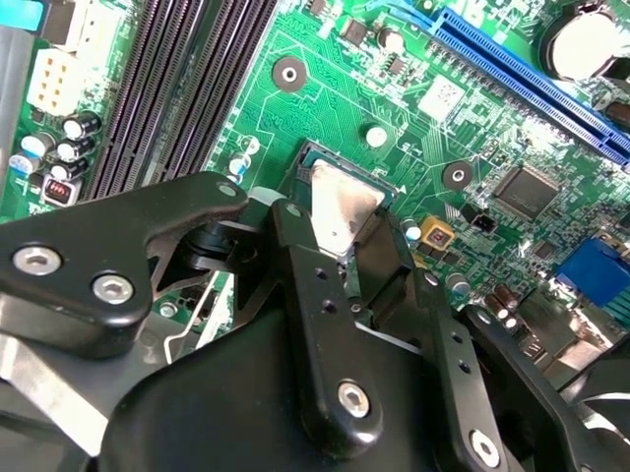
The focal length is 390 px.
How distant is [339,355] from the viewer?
0.226 feet

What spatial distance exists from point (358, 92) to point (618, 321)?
0.14 meters

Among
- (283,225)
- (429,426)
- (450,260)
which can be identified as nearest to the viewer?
(429,426)

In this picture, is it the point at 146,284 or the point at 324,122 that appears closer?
the point at 146,284

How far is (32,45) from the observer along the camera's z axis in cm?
13.8

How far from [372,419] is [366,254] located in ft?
0.31

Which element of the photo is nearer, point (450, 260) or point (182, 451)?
point (182, 451)

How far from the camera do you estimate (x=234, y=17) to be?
121 millimetres

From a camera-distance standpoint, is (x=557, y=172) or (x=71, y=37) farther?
(x=557, y=172)

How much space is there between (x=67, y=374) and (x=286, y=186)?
4.21 inches

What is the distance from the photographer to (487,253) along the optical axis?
0.17 metres

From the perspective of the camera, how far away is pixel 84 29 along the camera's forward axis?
12.2 centimetres

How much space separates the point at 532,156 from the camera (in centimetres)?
14.9

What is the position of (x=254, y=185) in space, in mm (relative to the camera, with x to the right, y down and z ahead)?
(-23, -19, 154)

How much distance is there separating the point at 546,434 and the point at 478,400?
26 millimetres

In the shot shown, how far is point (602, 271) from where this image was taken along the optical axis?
0.15 metres

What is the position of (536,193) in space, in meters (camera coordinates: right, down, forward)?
(0.089, -0.016, 0.153)

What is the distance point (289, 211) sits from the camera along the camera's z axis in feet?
0.37

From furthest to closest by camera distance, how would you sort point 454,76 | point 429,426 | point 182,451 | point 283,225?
1. point 454,76
2. point 283,225
3. point 429,426
4. point 182,451

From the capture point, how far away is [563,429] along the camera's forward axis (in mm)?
86

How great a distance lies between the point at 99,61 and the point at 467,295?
0.17 m

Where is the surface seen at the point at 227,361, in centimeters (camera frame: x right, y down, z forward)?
(-1.4, 2.1, 6.5)

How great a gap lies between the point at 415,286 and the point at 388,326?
15 mm
